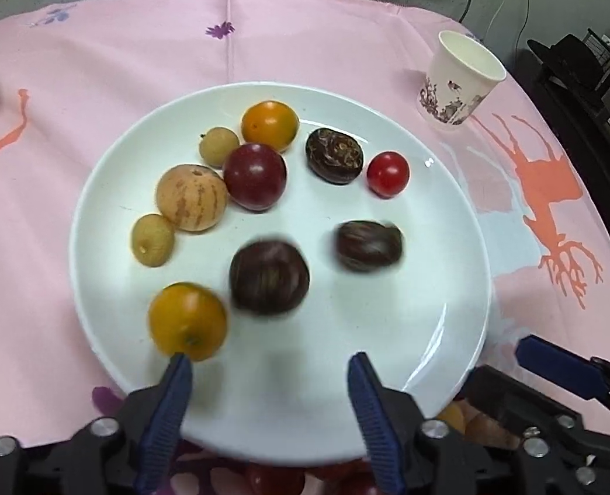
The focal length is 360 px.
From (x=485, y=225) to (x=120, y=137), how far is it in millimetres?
286

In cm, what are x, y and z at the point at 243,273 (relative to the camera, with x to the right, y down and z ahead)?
(-3.0, 1.3, 17.6)

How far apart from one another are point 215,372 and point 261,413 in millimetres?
32

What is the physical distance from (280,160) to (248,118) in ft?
0.156

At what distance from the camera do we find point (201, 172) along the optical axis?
0.194 metres

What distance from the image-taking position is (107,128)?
237mm

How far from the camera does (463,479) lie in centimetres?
5.7

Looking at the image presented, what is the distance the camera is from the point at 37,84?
236 millimetres

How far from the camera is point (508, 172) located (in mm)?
316

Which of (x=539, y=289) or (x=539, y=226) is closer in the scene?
(x=539, y=289)

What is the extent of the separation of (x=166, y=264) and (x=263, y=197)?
0.069 metres

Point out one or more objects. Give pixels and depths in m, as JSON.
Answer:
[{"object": "white plate", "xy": [456, 364], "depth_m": 0.184}, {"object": "paper cup", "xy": [461, 78], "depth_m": 0.270}]

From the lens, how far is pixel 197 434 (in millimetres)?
133

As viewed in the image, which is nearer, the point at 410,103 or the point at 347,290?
the point at 347,290

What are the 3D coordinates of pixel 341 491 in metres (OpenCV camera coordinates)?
(0.022, 0.122, 0.150)

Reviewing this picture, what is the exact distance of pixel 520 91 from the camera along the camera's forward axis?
0.423 metres

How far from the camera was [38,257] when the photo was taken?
18.1 centimetres

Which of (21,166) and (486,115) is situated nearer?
(21,166)
